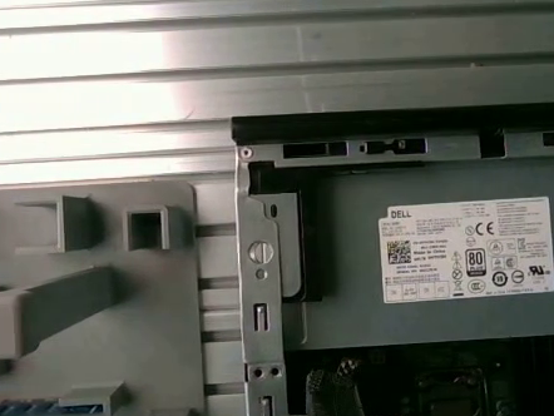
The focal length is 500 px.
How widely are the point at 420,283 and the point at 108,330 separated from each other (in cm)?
25.0

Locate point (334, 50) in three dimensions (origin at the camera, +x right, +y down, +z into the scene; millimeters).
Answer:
(44, -120, 376)

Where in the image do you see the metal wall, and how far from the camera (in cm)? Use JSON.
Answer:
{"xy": [262, 306], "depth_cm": 20.5}

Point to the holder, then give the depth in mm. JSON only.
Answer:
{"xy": [177, 317], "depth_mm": 372}

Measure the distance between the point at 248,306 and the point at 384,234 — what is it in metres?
0.066

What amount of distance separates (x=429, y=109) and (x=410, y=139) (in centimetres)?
1.5

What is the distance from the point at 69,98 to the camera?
38.2 centimetres

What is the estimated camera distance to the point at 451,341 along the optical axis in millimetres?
216

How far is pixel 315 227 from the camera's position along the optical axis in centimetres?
21.1

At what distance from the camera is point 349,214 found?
0.217 meters

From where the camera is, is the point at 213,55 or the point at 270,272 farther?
the point at 213,55

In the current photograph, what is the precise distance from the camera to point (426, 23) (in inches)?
14.72

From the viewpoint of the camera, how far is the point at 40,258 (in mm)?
374

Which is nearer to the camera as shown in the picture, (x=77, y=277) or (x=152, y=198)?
(x=77, y=277)

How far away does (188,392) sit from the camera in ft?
1.218

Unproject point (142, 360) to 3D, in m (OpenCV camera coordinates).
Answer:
(-0.099, 0.112, 0.372)

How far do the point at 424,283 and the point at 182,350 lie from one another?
8.58 inches

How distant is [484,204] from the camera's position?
0.216 meters

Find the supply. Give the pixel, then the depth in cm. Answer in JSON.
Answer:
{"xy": [453, 267], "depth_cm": 21.6}

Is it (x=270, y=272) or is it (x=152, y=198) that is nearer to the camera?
(x=270, y=272)
